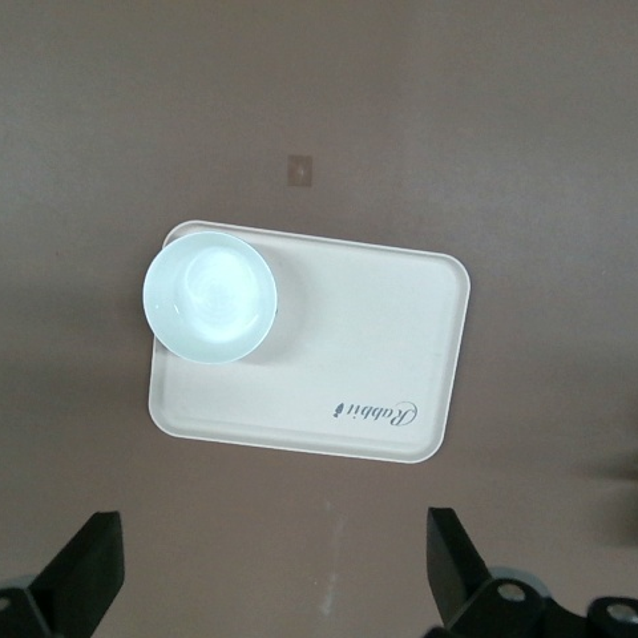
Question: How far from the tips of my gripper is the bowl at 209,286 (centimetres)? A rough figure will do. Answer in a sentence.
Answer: The gap between the jaw tips and the bowl at 209,286 is about 36 centimetres.

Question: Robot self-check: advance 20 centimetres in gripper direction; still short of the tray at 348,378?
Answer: Yes.

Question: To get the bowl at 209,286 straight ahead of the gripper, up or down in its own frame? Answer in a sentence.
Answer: In the gripper's own frame, the vertical direction toward the bowl at 209,286 is up.

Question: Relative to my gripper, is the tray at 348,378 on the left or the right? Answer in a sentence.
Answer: With the gripper as reference, the tray at 348,378 sits to the right.

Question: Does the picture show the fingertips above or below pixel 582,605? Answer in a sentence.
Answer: In the picture, the fingertips are above pixel 582,605.

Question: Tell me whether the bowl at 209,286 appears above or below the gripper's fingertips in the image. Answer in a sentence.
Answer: The bowl at 209,286 appears above the gripper's fingertips in the image.

